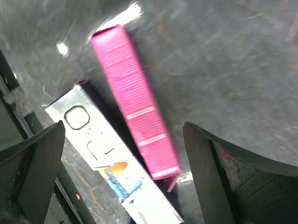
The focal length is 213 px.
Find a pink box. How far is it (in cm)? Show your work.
Location: (135, 102)
Opposite edges: (105, 28), (172, 186)
Size in pixels = sqrt((172 - 105)^2 + (186 - 28)^2) = 172 px
True size: about 17.3 cm
Distance = focal length * true size / size in pixels = 213 * 17.3 / 172 = 21.4 cm
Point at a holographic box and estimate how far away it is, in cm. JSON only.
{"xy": [111, 167], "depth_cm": 22.2}
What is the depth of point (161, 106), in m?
0.24
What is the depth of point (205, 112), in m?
0.24
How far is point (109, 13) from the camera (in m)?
0.23
